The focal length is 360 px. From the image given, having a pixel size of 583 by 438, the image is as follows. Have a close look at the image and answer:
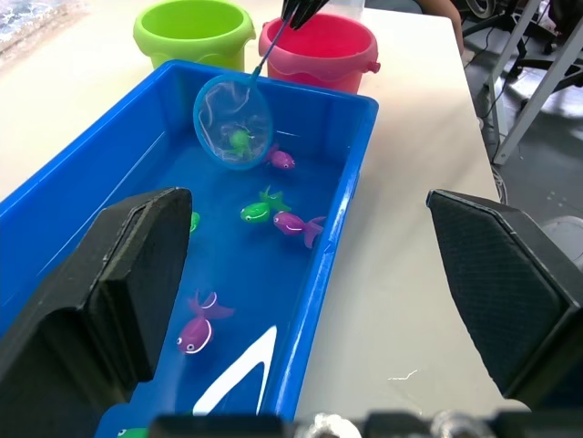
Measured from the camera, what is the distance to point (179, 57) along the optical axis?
0.310 metres

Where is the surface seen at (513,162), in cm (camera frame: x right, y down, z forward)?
(84.5, -21.5, 135.8)

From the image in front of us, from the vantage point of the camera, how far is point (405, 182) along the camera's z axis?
0.325 m

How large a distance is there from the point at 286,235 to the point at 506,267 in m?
0.195

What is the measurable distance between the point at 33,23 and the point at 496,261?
2.071 feet

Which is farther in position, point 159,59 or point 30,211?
point 159,59

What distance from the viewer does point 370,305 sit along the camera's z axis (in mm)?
230

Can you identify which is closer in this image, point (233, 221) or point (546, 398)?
point (546, 398)

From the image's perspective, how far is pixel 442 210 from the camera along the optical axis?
0.300 feet

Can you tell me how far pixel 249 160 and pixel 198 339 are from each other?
0.149m

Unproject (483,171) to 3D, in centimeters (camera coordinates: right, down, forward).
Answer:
(18.6, -4.7, 34.6)

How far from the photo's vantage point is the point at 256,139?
0.289 meters

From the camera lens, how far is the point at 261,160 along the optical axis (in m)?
0.300

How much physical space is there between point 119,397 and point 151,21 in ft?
1.270

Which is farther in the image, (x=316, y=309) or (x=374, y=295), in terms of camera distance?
(x=374, y=295)

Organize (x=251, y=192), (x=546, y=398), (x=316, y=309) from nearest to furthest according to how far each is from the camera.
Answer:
(x=546, y=398) < (x=316, y=309) < (x=251, y=192)

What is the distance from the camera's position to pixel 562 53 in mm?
1005

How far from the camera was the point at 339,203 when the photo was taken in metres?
0.185

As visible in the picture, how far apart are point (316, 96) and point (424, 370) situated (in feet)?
0.672

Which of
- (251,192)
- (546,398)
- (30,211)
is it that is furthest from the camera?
(251,192)

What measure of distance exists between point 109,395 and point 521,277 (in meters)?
0.075

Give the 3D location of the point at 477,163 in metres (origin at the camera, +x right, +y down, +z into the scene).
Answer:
(0.184, -0.055, 0.354)

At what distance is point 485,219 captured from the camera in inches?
2.84
